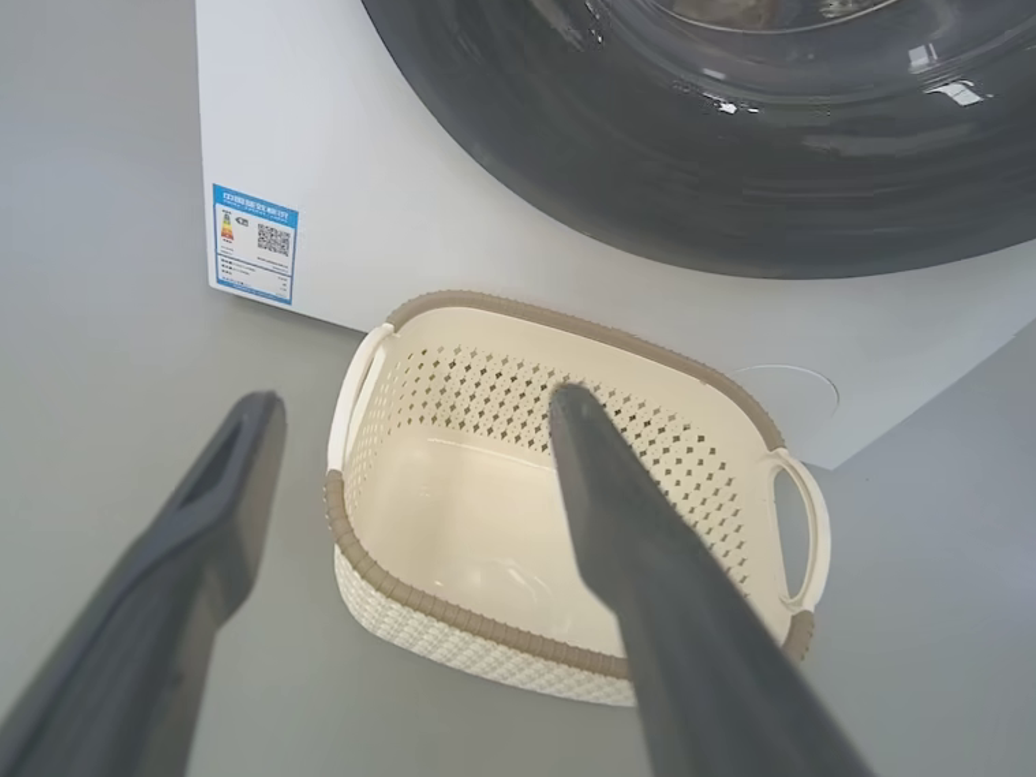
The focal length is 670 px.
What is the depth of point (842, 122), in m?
0.343
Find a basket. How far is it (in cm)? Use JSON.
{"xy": [457, 578], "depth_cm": 46.3}
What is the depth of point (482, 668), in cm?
36.9
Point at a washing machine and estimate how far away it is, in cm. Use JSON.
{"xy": [748, 82], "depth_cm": 36.5}
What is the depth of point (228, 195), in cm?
48.2
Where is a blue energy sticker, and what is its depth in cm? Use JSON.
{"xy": [251, 223], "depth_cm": 49.5}
